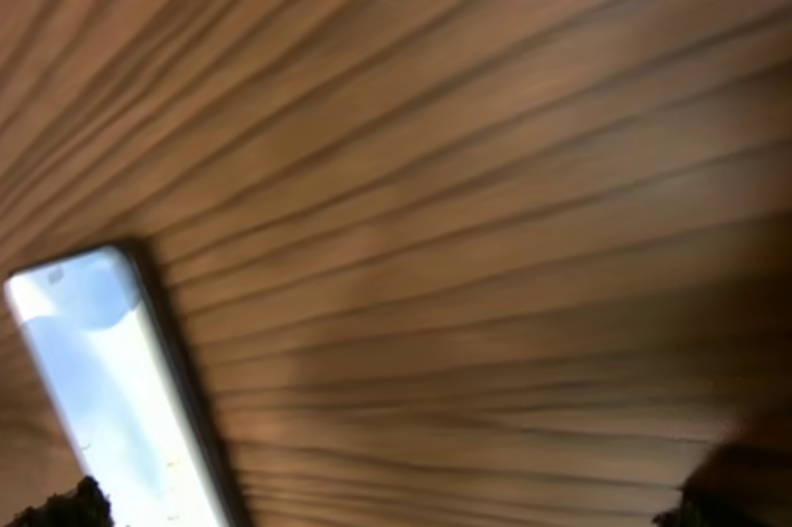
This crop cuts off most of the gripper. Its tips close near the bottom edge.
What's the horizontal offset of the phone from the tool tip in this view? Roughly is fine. left by 9 centimeters
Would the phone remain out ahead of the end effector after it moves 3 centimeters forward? yes
